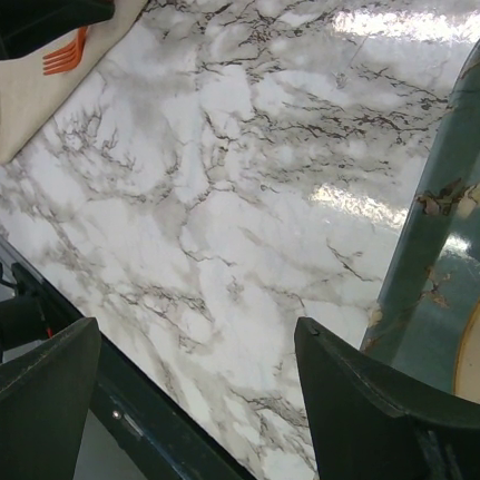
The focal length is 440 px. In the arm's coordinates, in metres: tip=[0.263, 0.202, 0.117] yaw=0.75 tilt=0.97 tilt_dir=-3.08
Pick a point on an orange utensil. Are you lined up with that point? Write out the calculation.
Orange utensil: at (62, 60)
Where the gripper would land, going straight down: (358, 264)
Error right in the image ≈ -0.271 m
Error up in the image ≈ 0.120 m
Image right, in the arm's axes = (cos(yaw), sin(yaw)) = (cos(0.75), sin(0.75)) = (0.732, 0.682)
Image up, in the arm's axes = (-sin(yaw), cos(yaw)) = (-0.682, 0.732)
Move = error right · image right + error up · image up = -0.271 · (0.732, 0.682) + 0.120 · (-0.682, 0.732) = (-0.280, -0.097) m
Goal = tip + move = (0.263, 0.202) + (-0.280, -0.097) = (-0.017, 0.105) m
Length of the move = √((-0.280)² + (-0.097)²) = 0.296 m
Lined up (within 0.02 m)? 0.296 ≥ 0.02, so no
